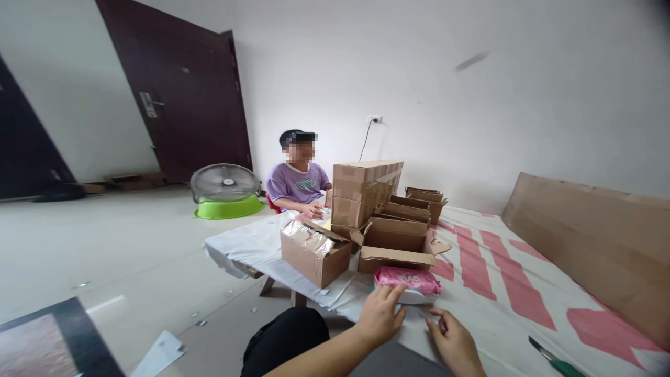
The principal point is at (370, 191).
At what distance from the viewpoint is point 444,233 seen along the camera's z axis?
2.813 feet

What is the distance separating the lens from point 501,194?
1366mm

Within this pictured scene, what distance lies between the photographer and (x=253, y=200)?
193.1 centimetres

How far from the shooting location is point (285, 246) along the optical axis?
541 millimetres

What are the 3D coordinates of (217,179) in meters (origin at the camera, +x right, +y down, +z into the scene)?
(-1.562, -0.158, 1.674)

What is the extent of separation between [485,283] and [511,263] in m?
0.23

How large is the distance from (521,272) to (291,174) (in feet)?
4.33

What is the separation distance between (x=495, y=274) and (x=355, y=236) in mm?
546

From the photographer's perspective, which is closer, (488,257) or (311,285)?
(311,285)

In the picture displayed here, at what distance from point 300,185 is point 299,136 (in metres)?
0.43

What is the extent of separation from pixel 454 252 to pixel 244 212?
87.29 inches

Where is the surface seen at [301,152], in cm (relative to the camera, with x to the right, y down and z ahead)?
(-44.8, -33.5, 107.8)

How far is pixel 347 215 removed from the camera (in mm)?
558

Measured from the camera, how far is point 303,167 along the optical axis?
1139 millimetres

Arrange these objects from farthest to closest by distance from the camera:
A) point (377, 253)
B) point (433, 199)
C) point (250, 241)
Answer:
point (433, 199) > point (250, 241) > point (377, 253)

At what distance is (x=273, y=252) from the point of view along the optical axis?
59.2cm

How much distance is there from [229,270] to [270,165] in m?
1.80

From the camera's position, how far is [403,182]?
1282 millimetres

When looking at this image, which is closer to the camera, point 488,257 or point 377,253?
point 377,253

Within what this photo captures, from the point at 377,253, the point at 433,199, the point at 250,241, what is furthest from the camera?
the point at 433,199

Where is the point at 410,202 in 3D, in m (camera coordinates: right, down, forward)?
(0.222, 0.085, 0.895)

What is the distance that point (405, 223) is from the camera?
0.55 metres
